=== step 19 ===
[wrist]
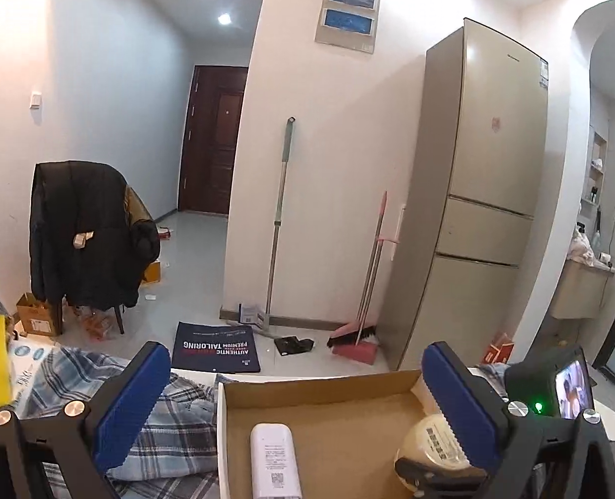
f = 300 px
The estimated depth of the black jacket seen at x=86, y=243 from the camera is 101.7 cm.
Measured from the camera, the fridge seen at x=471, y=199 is 112.0 cm away.
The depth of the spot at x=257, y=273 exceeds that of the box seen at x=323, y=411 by 138.4 cm.
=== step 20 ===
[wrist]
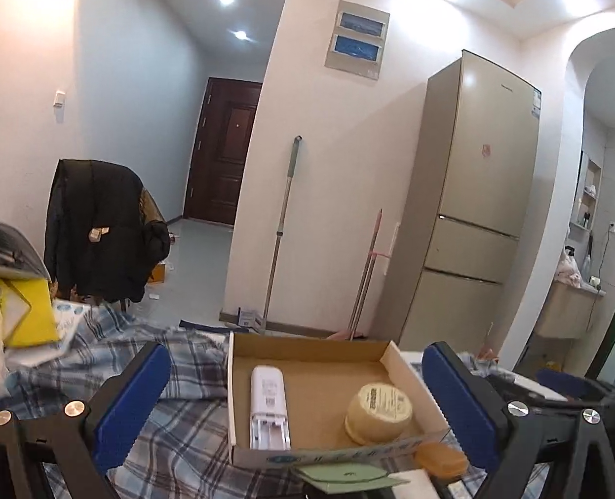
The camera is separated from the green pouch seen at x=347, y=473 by 20.2 cm.
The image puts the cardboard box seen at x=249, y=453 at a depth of 21.5 cm.
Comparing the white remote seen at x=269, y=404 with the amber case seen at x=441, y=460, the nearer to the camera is the amber case.
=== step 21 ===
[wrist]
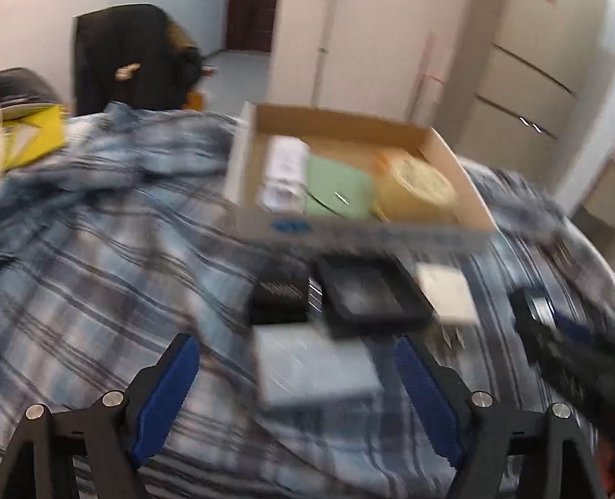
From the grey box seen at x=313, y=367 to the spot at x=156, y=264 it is 13.7 cm.
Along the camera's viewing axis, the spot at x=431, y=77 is 134.5 cm out.
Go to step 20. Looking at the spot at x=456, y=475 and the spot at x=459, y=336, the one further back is the spot at x=459, y=336.
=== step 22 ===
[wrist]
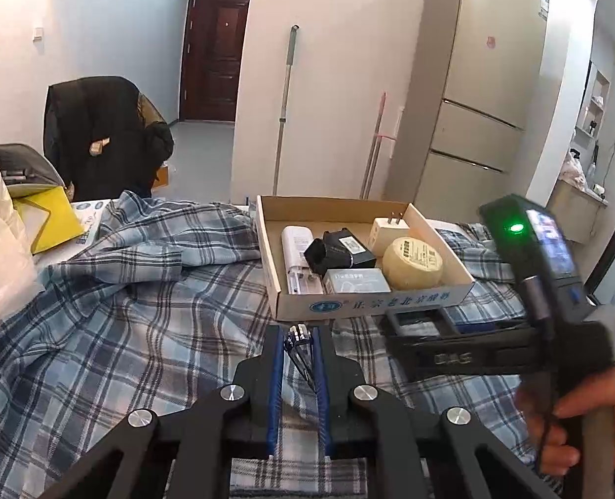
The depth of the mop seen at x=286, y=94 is 149.0 cm.
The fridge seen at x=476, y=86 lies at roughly 105.1 cm from the camera.
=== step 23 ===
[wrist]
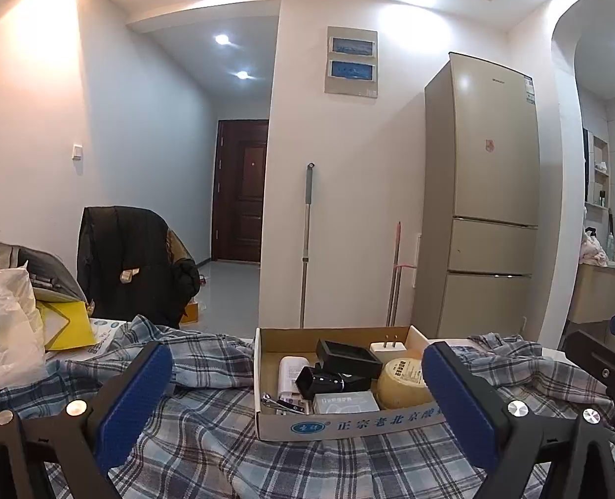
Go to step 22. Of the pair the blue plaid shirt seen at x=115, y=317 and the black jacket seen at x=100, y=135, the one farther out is the black jacket.
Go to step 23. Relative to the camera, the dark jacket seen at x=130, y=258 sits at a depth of 127.7 cm.
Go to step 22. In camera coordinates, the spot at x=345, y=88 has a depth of 149.8 cm.
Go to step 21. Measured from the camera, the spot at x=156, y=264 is 20.7 cm away.
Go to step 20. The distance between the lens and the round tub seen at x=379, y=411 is 27.8 cm.
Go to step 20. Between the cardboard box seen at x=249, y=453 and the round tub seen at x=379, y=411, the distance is 14.1 cm.
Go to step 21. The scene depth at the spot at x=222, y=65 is 299.0 cm.
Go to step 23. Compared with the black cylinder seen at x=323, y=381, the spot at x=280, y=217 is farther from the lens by 145.0 cm.
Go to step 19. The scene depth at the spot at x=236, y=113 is 375.8 cm.
